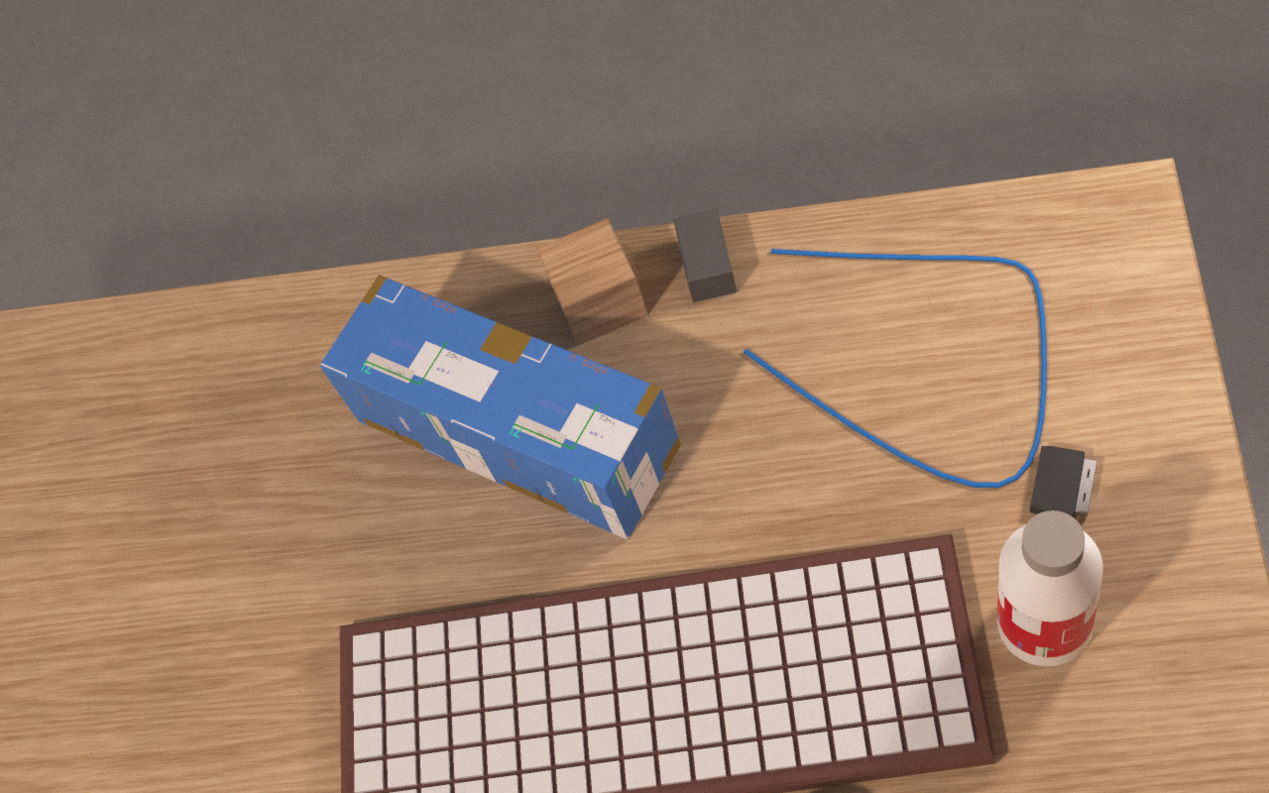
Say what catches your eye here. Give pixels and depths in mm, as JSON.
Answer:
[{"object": "cube", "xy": [593, 281], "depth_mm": 1045}, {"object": "plug", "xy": [1063, 482], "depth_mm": 974}]

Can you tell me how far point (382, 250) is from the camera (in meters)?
2.054

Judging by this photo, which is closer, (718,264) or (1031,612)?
(1031,612)

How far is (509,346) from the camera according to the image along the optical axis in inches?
39.41

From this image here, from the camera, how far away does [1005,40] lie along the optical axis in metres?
2.039

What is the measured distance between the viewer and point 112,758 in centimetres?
100.6

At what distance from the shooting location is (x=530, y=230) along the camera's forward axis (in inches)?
79.92

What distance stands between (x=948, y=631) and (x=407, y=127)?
1.360 meters

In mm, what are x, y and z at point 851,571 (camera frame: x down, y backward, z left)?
(98, -963, -121)

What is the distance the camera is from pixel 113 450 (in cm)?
110.6

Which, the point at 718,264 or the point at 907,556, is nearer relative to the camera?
the point at 907,556

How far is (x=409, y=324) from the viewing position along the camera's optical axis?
1020 millimetres

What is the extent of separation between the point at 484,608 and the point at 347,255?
113.3 cm

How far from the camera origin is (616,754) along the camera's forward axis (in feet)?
3.076

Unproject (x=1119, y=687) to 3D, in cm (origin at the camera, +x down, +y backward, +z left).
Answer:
(15.6, -92.4, -26.1)

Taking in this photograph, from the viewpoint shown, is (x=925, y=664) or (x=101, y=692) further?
(x=101, y=692)

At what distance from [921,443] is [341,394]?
35.0 cm

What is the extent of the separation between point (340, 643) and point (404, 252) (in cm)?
109.7
